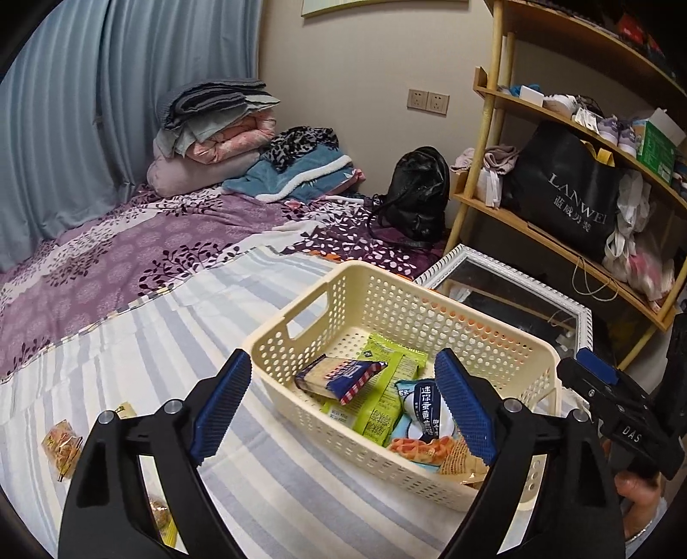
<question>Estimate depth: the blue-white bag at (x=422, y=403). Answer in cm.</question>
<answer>21.9 centimetres</answer>
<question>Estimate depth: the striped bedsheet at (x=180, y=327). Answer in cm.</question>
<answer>37.7 centimetres</answer>
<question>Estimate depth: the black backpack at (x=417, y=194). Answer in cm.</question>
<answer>77.9 centimetres</answer>
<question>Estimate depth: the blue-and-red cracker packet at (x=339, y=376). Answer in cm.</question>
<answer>22.5 centimetres</answer>
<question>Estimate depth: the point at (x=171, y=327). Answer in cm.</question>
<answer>37.5 centimetres</answer>
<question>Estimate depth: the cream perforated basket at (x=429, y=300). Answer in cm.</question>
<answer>29.6 centimetres</answer>
